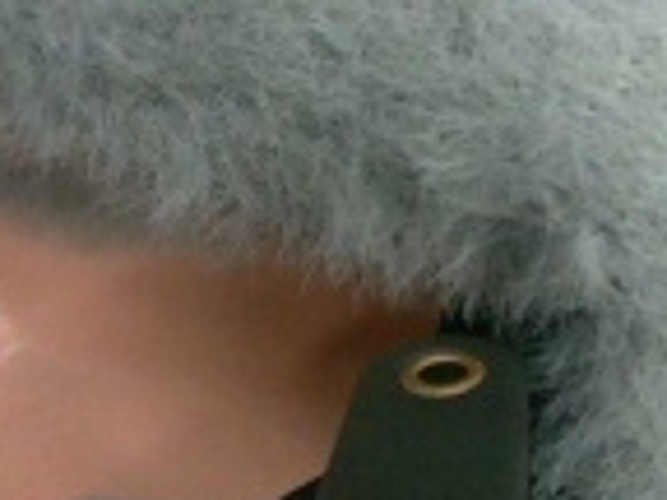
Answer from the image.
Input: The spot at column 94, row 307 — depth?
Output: 170 millimeters
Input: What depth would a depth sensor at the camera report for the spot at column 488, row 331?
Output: 84 millimeters
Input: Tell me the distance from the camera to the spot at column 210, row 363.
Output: 167 millimeters
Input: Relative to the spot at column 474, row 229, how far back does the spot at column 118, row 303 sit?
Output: 90 millimeters
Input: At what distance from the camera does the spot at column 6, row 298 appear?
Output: 171 millimeters
